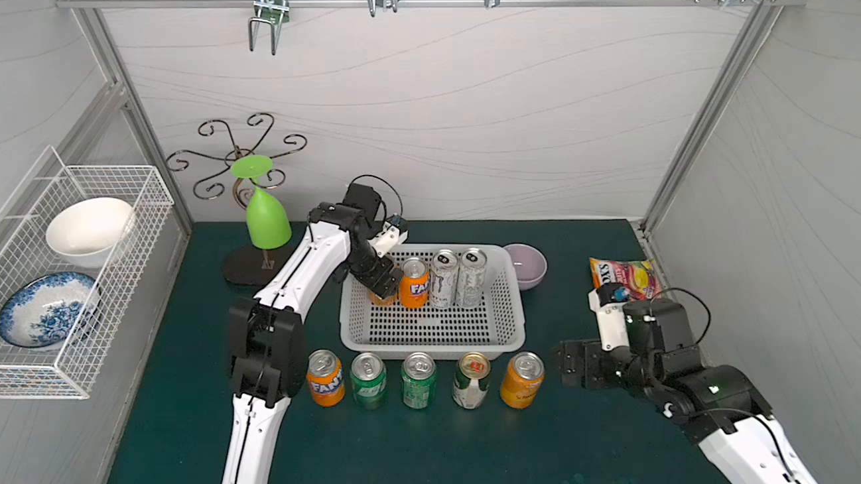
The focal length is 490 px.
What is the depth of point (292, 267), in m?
0.665
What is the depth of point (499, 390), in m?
0.935
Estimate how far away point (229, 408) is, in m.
0.640
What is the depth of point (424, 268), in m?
1.001
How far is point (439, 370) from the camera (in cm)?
86.9
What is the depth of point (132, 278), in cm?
70.6
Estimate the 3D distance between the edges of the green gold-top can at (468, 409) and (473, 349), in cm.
12.0
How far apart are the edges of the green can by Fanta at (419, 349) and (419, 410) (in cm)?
11.7
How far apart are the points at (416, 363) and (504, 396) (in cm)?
19.6
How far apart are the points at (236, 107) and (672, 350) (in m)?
0.914
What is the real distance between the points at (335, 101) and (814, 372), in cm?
98.3
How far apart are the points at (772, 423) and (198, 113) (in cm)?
106.5
